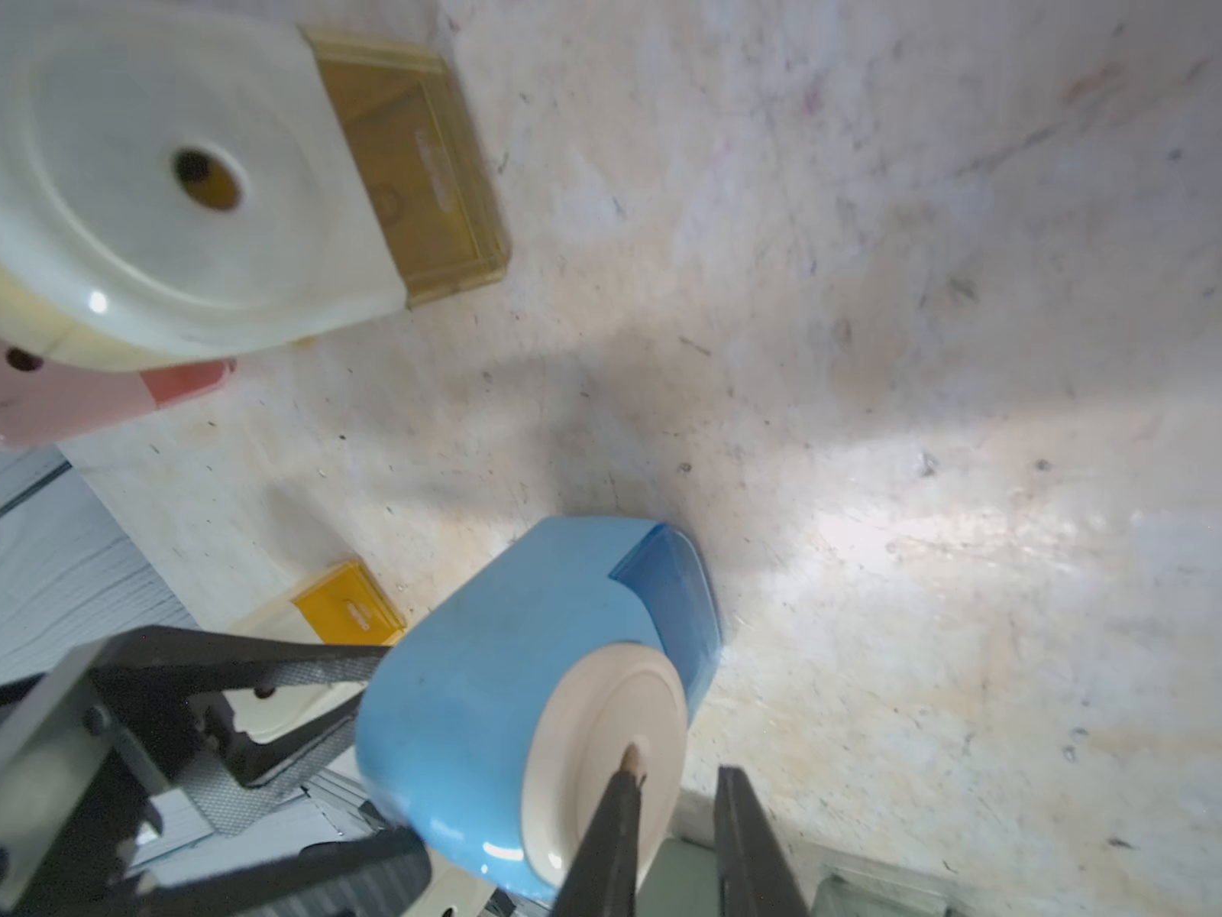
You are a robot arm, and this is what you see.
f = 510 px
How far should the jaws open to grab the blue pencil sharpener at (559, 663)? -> 7.6 cm
